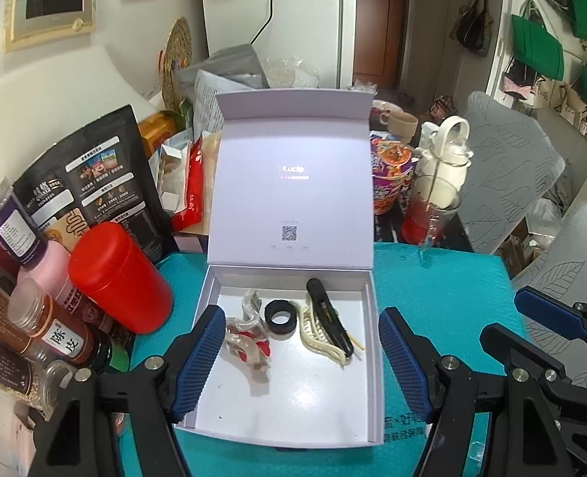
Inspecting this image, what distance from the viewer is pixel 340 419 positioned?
263mm

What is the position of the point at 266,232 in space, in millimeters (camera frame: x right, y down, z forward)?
(-36, -7, 350)

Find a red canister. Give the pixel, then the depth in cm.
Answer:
(121, 277), 26.6 cm

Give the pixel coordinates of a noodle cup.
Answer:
(389, 180)

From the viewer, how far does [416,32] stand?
90.82 inches

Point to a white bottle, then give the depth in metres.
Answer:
[447,154], 0.407 metres

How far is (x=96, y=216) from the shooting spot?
0.296 metres

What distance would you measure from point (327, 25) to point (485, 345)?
0.935 meters

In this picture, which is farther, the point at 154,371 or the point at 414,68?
the point at 414,68

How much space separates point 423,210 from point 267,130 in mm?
270

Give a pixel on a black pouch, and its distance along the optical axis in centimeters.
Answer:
(89,188), 27.5 centimeters

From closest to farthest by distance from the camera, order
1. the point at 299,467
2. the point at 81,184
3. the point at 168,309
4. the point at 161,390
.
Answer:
the point at 161,390
the point at 299,467
the point at 81,184
the point at 168,309

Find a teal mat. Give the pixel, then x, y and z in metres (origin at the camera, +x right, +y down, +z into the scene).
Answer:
(438, 292), at (0.226, 0.084, 0.364)

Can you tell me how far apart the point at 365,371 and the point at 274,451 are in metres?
0.154

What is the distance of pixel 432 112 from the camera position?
1940mm

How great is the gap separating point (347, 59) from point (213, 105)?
1.938 ft

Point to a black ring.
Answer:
(281, 317)

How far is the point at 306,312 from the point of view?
342 mm

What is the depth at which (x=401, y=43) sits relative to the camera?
8.851ft

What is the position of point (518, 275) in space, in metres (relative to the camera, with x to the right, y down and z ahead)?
(0.485, 0.079, 0.415)

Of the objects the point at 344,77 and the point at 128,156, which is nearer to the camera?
the point at 128,156

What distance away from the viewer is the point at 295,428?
258 millimetres

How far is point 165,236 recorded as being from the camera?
0.402 meters
